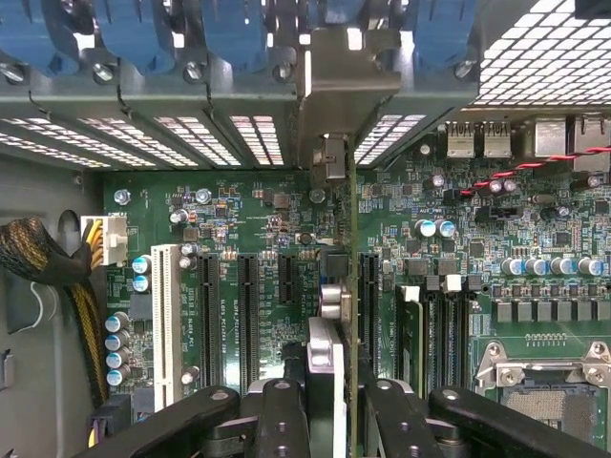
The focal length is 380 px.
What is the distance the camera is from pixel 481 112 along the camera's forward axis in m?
0.165

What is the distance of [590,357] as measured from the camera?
0.197 meters

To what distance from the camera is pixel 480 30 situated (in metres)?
0.086

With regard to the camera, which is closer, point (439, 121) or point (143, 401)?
point (439, 121)

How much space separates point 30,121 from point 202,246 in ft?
0.338

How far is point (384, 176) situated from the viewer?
19.5 centimetres

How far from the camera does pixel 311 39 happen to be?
83 millimetres

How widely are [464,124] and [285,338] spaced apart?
0.452 feet

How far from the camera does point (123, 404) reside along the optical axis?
0.189 meters

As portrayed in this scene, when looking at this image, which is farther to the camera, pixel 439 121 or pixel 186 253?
pixel 186 253

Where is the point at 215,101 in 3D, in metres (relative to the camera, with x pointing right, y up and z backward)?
(-0.021, 0.031, -0.088)

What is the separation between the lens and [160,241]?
19.4 cm

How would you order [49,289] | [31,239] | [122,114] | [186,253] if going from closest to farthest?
1. [122,114]
2. [31,239]
3. [49,289]
4. [186,253]

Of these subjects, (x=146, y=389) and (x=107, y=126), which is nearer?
(x=107, y=126)

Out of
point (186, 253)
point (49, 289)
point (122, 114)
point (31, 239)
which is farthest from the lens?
point (186, 253)

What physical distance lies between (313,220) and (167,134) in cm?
9.4

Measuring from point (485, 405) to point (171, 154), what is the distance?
0.449 ft

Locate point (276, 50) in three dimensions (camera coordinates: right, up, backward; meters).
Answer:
(-0.006, 0.041, -0.083)

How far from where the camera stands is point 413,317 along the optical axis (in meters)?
0.170

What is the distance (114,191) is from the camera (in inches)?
7.63

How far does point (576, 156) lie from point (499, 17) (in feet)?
0.291

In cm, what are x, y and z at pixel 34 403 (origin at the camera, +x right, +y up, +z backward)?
(-11.1, -7.0, -15.3)

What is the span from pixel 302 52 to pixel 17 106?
69 mm
